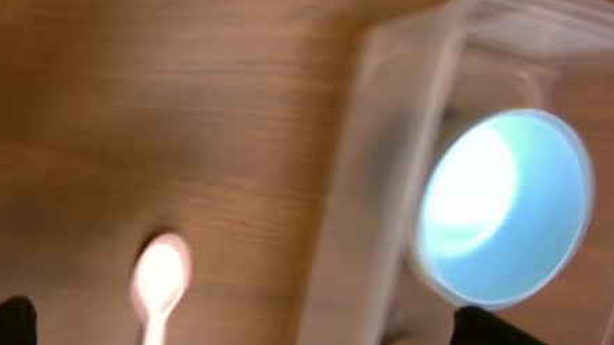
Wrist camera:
will need to grip the blue bowl, how wide is it Around 10.1 cm, I'd say.
Between the blue bowl at (509, 193) and the container at (527, 46), how far is it? My estimate is 10.2 cm.
